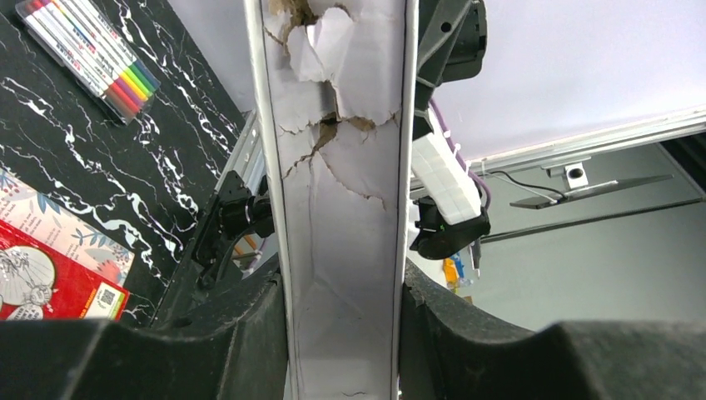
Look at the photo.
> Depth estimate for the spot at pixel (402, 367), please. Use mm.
114 millimeters
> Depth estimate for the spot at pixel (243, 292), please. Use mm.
102 millimeters
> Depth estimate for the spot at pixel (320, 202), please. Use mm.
97 millimeters
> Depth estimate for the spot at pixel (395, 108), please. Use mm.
87 millimeters
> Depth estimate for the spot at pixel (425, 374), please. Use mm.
89 millimeters
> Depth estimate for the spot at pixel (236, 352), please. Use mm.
76 millimeters
